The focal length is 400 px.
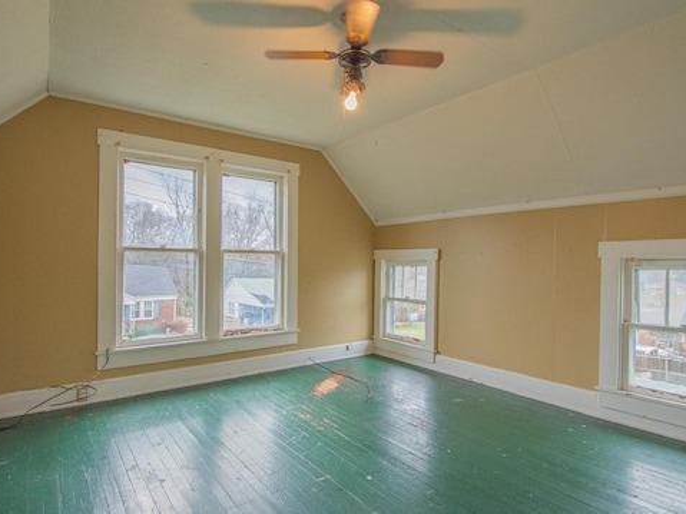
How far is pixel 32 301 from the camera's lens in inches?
127

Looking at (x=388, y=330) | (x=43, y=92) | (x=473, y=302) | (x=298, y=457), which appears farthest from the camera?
(x=388, y=330)

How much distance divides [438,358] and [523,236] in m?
1.69

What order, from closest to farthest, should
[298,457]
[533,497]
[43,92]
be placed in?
1. [533,497]
2. [298,457]
3. [43,92]

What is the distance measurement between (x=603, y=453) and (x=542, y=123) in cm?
238

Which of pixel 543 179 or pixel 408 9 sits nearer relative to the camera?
pixel 408 9

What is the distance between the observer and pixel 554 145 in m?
3.14

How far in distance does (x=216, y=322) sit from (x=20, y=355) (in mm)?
1585

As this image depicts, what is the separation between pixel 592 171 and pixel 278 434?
3.18m

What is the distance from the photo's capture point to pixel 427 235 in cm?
481

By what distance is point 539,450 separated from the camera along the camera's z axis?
267 cm

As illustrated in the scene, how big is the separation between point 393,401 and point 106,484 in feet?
7.34

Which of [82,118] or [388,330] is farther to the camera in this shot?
[388,330]

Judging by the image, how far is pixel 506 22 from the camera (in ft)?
7.21

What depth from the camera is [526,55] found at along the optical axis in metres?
2.52

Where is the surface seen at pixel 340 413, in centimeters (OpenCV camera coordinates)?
(-2, 130, 329)

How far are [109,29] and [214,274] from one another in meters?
2.32

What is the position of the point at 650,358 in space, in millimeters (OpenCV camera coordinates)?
(2449, 809, 3132)

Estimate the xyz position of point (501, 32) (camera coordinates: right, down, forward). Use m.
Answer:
(0.92, -1.30, 2.29)

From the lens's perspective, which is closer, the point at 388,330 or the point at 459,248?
the point at 459,248

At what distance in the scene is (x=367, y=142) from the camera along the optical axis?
4.29 meters

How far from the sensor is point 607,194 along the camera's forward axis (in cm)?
326

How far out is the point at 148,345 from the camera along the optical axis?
3718 mm
